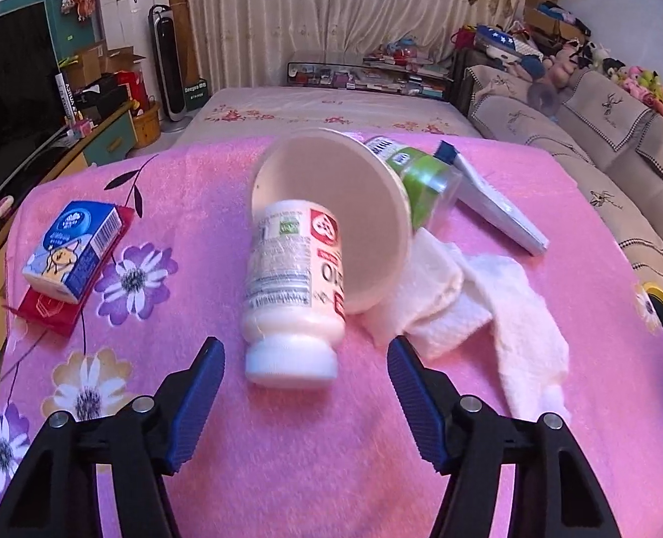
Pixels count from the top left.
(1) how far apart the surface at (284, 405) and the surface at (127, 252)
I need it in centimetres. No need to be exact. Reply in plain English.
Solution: From the surface at (284, 405) to the surface at (127, 252) it is 15 centimetres.
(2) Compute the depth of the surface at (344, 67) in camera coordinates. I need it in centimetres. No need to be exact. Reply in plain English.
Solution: The distance between the lens and the surface at (344, 67) is 201 centimetres.
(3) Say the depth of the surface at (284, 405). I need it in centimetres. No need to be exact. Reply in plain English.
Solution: The surface at (284, 405) appears at a camera distance of 13 centimetres.
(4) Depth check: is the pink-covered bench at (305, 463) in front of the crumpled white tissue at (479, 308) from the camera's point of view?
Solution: yes
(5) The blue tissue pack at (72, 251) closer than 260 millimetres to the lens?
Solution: yes
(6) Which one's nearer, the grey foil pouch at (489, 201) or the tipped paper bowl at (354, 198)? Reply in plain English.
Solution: The grey foil pouch at (489, 201) and the tipped paper bowl at (354, 198) differ in depth, and the closer of them is the tipped paper bowl.
